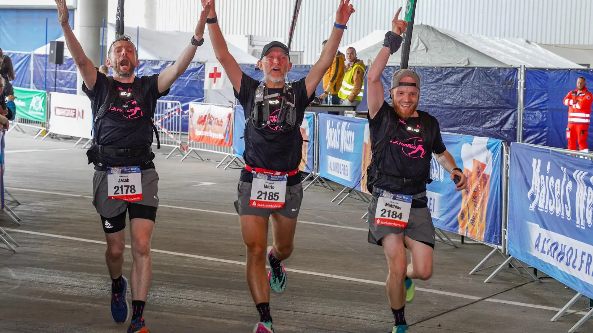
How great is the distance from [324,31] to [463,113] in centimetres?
1148

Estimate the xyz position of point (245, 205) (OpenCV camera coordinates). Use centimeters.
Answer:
(-36, 28, 489)

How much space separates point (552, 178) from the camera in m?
5.99

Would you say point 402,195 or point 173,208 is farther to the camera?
point 173,208

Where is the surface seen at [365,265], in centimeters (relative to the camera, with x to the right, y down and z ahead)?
(73, 104, 733)

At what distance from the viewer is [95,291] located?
5912 millimetres

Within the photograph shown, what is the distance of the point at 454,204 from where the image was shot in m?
8.05

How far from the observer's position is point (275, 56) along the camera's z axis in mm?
4981

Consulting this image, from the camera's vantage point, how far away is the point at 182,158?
1698cm

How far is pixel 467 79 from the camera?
2154 cm

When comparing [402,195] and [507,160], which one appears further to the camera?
[507,160]

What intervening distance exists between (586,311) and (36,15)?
121ft

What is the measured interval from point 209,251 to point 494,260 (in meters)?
3.17

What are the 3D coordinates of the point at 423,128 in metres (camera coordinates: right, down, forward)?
(0.90, -0.27, 4.94)

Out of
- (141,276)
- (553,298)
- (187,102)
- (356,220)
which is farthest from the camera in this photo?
(187,102)

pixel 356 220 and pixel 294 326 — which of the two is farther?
pixel 356 220

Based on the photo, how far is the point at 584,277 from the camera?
17.7 feet

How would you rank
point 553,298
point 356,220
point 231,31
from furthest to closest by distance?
point 231,31 > point 356,220 > point 553,298

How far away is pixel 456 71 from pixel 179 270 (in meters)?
16.6

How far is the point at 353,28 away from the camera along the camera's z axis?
104 ft

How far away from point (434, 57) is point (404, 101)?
2020cm

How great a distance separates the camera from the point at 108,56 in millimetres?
5175

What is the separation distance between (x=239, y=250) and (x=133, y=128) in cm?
305
